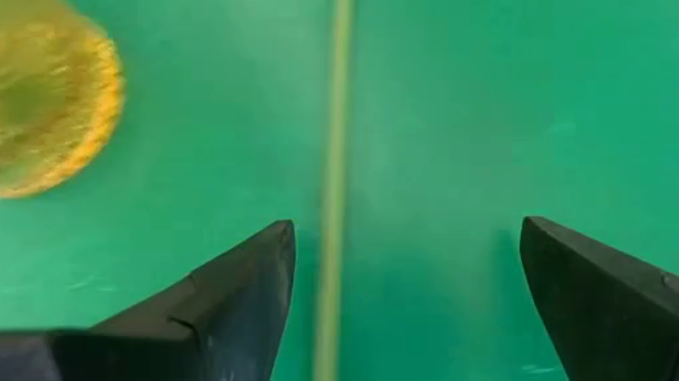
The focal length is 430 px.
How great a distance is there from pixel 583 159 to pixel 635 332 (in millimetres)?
63

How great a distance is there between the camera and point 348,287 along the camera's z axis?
117 millimetres

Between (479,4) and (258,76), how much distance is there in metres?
0.073

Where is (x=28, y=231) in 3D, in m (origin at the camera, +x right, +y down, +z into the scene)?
(-0.094, 0.012, 0.134)

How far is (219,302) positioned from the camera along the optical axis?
66mm

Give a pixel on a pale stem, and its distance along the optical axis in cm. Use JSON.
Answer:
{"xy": [332, 185], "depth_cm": 12.3}

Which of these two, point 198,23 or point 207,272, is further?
point 198,23

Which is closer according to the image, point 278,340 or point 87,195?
point 278,340

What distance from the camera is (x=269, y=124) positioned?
13.1 centimetres

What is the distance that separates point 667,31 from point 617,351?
105mm

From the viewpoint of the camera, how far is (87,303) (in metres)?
0.127

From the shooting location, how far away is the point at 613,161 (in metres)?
0.115

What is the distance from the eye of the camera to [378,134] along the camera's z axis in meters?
0.126

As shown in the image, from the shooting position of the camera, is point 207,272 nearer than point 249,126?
Yes

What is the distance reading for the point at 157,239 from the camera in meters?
0.128

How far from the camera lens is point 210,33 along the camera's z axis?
0.463 feet

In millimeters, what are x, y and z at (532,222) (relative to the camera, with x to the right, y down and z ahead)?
(46, 8, 100)

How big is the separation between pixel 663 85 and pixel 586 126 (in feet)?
0.088
